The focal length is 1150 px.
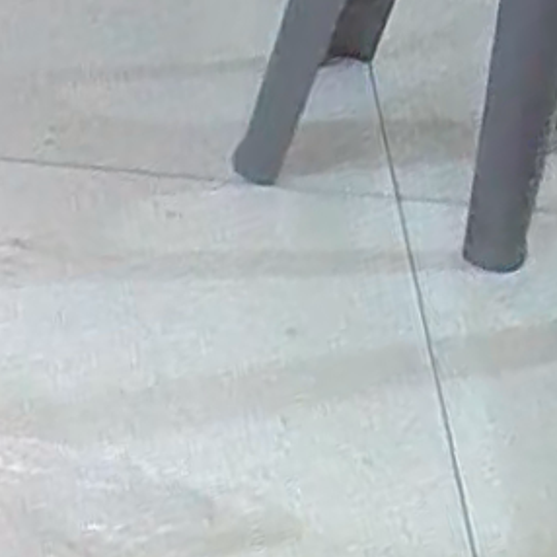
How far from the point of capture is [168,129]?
143.0cm

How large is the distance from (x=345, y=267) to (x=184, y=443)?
0.353m

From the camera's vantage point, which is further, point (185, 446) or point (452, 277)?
point (452, 277)

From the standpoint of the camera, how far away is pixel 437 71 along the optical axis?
62.39 inches

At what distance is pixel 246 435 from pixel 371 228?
378mm

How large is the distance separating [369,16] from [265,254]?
48.8 centimetres

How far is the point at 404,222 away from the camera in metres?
1.387

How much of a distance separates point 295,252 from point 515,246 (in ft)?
0.919

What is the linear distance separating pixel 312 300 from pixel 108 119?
1.197 feet

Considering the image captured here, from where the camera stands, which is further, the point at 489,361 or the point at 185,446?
the point at 489,361

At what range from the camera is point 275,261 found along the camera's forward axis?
126.7 cm

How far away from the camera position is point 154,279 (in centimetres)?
120.1

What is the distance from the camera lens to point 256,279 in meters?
1.245

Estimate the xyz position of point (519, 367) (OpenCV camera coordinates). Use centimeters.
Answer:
(25.7, 9.4, 124.4)

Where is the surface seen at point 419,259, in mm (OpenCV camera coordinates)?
(163, -22, 1340)

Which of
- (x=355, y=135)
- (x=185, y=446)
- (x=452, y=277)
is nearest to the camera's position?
(x=185, y=446)

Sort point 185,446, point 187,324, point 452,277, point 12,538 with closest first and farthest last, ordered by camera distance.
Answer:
1. point 12,538
2. point 185,446
3. point 187,324
4. point 452,277

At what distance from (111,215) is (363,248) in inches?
11.33

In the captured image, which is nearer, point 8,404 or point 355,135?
point 8,404

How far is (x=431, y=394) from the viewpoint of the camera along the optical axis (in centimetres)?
116.9

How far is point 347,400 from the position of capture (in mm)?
1152

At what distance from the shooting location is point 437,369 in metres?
1.208

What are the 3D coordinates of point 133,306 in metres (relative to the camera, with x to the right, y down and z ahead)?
(-0.149, 0.029, 1.182)
